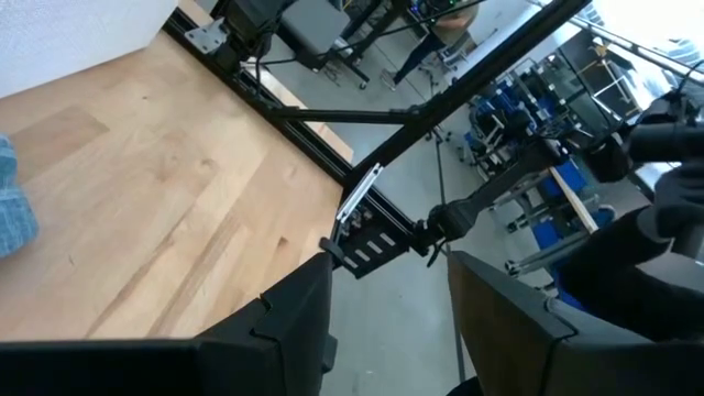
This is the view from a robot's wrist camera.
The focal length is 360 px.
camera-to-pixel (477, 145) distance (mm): 5594
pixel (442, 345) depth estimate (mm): 2367
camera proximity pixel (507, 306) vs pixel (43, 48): pixel (507, 306)
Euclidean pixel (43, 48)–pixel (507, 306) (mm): 510
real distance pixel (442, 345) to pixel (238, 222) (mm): 2184
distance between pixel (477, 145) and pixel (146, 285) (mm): 5714
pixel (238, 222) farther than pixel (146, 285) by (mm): 146
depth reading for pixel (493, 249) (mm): 4088
